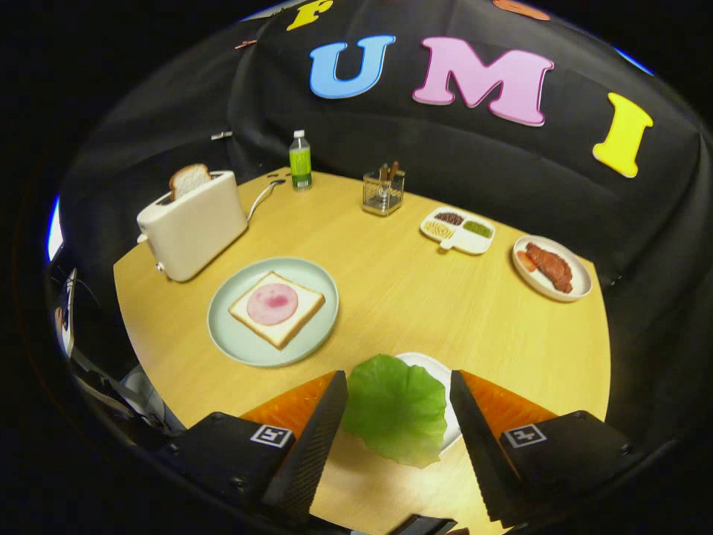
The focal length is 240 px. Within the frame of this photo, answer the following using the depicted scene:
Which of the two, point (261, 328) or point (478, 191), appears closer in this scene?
point (261, 328)

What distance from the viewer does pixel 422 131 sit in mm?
551

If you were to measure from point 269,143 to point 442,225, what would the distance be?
33.91 inches

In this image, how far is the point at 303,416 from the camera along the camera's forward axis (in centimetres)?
8.8

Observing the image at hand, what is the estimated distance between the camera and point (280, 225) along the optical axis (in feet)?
1.818

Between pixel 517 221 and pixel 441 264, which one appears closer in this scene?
pixel 441 264

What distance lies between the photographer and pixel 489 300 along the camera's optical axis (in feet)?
1.127

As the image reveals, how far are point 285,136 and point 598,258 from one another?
47.84 inches

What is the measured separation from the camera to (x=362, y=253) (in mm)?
460

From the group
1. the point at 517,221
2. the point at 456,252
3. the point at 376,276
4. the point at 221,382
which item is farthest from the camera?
the point at 517,221

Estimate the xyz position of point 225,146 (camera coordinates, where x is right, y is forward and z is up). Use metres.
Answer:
(-0.666, 0.898, 0.654)

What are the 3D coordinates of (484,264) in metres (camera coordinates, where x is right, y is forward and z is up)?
(0.238, 0.412, 0.007)

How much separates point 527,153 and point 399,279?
488 mm

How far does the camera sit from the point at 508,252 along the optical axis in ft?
1.441

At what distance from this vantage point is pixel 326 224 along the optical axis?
548 mm

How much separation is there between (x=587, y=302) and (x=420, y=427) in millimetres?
419

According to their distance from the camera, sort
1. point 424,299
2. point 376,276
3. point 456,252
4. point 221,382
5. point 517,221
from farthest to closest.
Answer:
point 517,221
point 456,252
point 376,276
point 424,299
point 221,382

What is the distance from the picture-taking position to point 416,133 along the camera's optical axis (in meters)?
0.566

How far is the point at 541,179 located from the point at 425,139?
13.12 inches

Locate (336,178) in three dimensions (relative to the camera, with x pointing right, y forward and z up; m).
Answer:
(-0.079, 0.788, 0.347)

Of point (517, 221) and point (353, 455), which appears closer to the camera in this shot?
point (353, 455)

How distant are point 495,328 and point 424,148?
56.5 centimetres

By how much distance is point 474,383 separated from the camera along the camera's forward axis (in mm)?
108
